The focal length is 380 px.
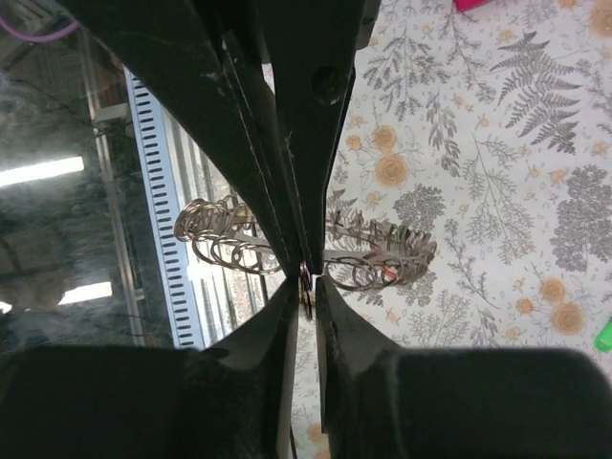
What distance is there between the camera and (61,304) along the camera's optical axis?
50.2 centimetres

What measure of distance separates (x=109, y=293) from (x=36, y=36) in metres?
0.346

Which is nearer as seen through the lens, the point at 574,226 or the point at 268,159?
the point at 268,159

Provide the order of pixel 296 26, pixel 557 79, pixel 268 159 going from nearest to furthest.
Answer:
1. pixel 296 26
2. pixel 268 159
3. pixel 557 79

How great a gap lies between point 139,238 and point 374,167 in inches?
12.54

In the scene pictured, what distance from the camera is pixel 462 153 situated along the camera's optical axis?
461 millimetres

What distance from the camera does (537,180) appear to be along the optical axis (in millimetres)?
457

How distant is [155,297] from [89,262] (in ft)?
0.334

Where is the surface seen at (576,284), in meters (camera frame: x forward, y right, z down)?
(0.460, 0.332, 0.063)

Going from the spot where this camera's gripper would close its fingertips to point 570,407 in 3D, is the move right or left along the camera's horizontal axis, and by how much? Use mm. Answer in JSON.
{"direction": "right", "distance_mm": 22}

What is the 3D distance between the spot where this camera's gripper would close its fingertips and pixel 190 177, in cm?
37.8

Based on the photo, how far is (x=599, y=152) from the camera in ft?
1.480

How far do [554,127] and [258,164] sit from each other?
19.12 inches

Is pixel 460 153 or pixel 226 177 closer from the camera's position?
pixel 226 177

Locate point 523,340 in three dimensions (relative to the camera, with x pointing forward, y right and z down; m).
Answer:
(0.468, 0.270, 0.135)

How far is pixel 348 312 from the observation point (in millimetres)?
102

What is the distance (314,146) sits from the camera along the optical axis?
0.312 ft

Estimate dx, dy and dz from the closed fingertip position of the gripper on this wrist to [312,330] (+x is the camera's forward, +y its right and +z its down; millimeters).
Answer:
(334, 4, 106)

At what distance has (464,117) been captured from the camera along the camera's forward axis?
459 millimetres

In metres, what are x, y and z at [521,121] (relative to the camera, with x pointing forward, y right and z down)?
(0.455, 0.260, -0.137)

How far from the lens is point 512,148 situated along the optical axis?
45.7cm

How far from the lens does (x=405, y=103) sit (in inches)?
18.20

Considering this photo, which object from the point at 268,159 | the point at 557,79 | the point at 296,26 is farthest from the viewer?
the point at 557,79

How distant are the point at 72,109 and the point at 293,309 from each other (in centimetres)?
51.2

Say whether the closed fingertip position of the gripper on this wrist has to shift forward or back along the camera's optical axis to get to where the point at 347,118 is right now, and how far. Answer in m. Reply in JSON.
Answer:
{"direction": "forward", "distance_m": 0.318}

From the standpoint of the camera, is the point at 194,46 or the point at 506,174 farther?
the point at 506,174

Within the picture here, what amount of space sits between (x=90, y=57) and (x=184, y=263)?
0.972 feet
